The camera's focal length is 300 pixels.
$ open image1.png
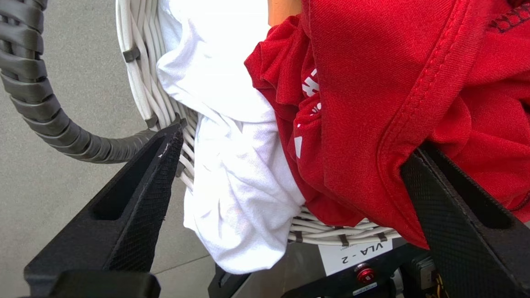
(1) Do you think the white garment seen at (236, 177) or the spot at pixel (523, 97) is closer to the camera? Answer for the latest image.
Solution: the spot at pixel (523, 97)
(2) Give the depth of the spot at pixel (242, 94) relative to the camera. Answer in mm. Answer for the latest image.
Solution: 180 mm
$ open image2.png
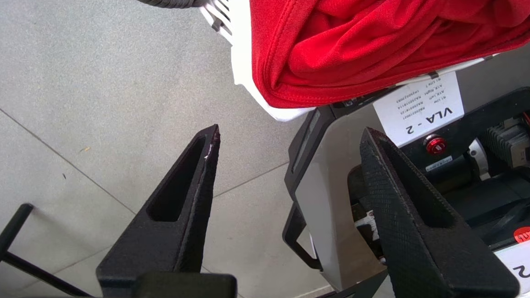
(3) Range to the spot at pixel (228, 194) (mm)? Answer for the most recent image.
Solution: 783 mm
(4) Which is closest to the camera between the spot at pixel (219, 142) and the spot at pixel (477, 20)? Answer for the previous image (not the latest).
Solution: the spot at pixel (477, 20)
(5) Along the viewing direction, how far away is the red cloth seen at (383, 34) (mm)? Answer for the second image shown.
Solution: 165 mm
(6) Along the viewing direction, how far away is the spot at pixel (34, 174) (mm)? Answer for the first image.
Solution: 498 mm
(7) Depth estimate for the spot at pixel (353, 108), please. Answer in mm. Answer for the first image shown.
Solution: 118 mm
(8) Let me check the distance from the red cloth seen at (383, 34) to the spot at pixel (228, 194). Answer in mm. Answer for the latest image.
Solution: 664 mm
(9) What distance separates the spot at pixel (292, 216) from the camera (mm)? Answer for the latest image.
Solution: 533 mm
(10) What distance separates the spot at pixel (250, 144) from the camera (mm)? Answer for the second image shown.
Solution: 700 mm
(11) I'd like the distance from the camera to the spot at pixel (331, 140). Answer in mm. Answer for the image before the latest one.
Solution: 129 mm
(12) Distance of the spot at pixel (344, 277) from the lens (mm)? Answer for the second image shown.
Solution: 620 mm
